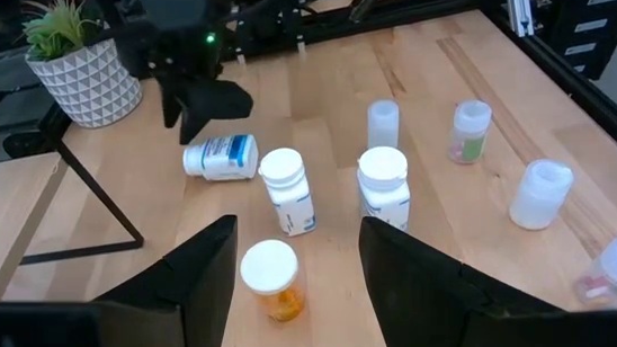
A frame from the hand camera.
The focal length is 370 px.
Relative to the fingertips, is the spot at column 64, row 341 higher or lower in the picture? lower
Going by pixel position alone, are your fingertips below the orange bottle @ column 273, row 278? no
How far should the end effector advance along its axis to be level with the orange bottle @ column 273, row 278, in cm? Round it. 14
